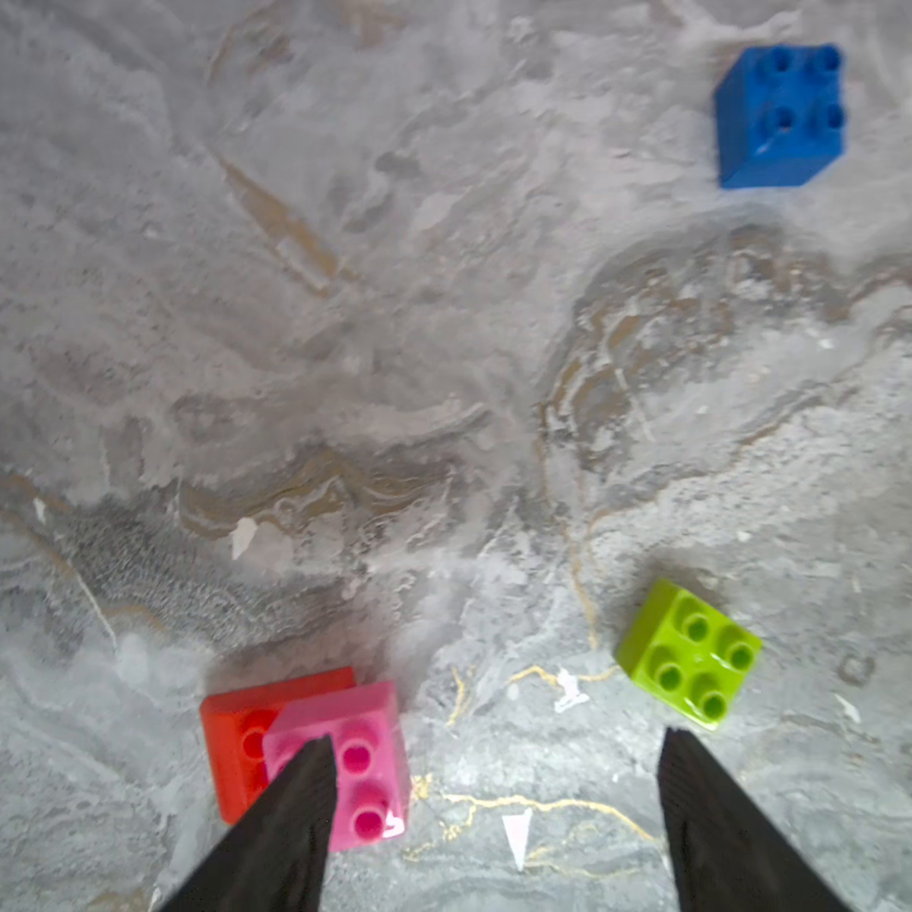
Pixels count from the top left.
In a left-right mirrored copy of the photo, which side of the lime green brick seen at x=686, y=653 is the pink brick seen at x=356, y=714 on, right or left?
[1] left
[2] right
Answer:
2
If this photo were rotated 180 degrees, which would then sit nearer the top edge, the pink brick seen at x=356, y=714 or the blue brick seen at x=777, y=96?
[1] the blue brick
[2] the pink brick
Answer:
2
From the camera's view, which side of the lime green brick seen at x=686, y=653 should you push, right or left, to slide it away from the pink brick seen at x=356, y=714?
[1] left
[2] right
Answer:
1
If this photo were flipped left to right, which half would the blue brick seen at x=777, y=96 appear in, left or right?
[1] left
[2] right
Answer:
1
